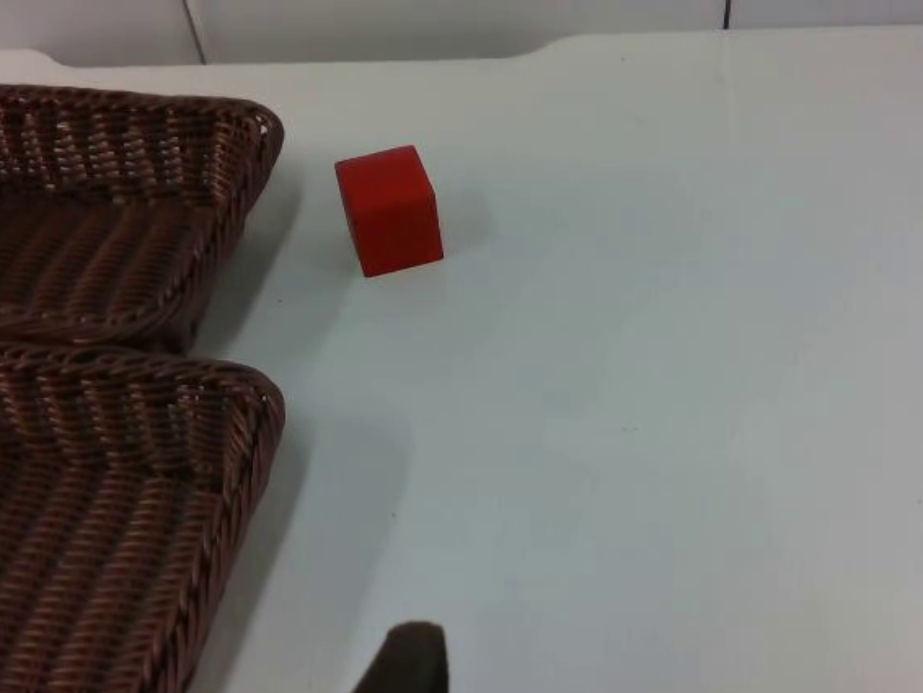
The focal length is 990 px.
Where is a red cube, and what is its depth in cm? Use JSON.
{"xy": [388, 211], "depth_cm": 55.3}
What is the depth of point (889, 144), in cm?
62.4
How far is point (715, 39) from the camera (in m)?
0.717
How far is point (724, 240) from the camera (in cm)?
57.9
